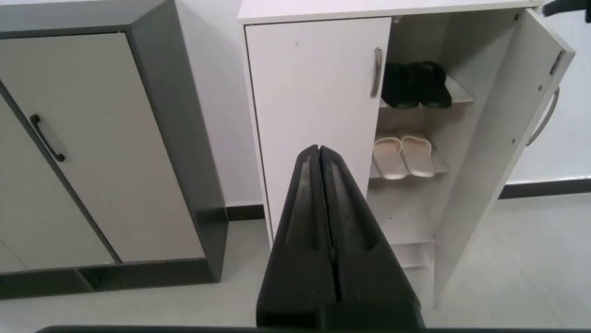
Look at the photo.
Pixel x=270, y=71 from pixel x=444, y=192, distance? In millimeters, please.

Around 642 millimeters, point to point.

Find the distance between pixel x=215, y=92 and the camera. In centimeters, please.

97.1 centimeters or so.

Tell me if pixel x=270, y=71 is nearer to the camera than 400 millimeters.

no

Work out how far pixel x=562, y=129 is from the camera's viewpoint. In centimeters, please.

Close to 119.2 centimeters.

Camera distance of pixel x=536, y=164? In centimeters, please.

I'd estimate 129.7 centimeters.

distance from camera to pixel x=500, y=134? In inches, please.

The camera is 27.2 inches from pixel x=500, y=134.

